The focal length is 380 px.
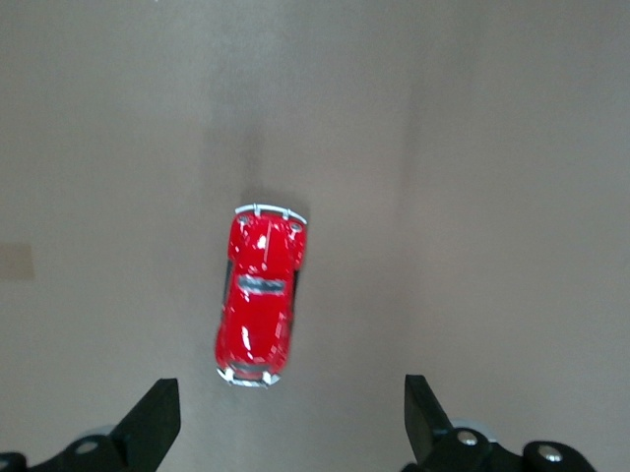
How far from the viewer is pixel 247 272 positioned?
216mm

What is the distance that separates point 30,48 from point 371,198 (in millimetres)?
207

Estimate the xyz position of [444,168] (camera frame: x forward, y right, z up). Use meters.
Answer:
(0.244, 0.081, 0.046)

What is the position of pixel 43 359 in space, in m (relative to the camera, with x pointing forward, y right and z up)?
(0.236, -0.172, -0.075)

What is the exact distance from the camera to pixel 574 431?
11.57 inches

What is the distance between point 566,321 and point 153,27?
13.06 inches

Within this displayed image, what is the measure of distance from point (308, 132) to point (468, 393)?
0.217 metres

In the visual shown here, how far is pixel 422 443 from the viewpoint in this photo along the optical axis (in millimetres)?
121

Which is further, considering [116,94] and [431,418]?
[116,94]

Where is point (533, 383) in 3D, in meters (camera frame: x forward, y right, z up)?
(0.282, 0.160, -0.107)

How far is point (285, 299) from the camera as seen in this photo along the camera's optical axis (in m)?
0.224

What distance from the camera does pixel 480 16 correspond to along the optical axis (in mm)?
229

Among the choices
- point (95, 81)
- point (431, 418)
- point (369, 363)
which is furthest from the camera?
point (369, 363)

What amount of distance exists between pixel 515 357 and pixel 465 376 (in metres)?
0.040

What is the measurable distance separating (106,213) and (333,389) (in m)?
0.185

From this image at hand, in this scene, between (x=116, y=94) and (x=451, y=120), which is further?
(x=451, y=120)

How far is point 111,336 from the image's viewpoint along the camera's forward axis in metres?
0.239

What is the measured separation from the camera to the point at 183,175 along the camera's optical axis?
0.226 metres

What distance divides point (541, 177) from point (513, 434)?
19.3cm

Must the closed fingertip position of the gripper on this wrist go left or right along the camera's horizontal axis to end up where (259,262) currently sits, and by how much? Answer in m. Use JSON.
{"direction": "left", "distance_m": 0.023}

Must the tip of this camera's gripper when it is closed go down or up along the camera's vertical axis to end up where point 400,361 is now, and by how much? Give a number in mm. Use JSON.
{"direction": "down", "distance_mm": 22}

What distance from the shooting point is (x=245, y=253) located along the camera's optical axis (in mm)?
216

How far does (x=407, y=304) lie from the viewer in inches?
10.18

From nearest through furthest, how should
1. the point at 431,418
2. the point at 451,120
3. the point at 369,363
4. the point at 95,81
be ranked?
1. the point at 431,418
2. the point at 95,81
3. the point at 451,120
4. the point at 369,363

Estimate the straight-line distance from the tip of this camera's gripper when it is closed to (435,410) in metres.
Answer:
0.065

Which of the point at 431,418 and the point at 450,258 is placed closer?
the point at 431,418

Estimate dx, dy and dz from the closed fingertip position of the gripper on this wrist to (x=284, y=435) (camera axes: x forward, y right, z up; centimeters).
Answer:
(10.1, -1.3, -7.4)
